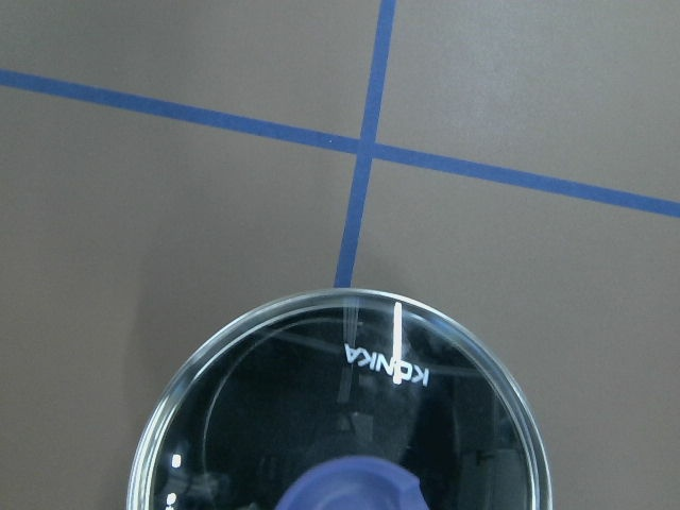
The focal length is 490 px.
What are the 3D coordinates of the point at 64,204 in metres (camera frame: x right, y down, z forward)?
(-0.166, -0.032, 0.296)

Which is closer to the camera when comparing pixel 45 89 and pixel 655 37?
pixel 45 89

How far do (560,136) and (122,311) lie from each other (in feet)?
0.97

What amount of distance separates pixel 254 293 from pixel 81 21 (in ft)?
0.67

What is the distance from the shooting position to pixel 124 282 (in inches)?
11.59

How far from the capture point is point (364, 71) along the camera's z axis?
31.8cm

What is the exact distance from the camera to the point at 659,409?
1.019 ft

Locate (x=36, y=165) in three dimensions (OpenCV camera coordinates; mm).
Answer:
(-183, -56, 297)

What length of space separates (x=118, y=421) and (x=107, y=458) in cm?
2.2

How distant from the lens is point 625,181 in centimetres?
32.4

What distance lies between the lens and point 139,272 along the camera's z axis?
295mm

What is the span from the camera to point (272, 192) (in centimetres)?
30.6

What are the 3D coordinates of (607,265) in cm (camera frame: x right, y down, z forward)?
(17.2, 0.5, 31.7)

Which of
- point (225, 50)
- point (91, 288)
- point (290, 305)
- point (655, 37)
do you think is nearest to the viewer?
point (290, 305)

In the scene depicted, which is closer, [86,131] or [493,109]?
[86,131]

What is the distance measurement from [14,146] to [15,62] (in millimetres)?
53

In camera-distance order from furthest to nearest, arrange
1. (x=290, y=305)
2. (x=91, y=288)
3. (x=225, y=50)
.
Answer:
(x=225, y=50)
(x=91, y=288)
(x=290, y=305)

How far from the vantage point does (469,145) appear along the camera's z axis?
0.32 m

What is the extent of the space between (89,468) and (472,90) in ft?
1.07

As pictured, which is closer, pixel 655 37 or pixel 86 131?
pixel 86 131

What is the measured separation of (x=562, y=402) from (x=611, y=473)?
0.05 meters

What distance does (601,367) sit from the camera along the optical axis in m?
0.31

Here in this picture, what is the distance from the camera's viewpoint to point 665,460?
0.31 m
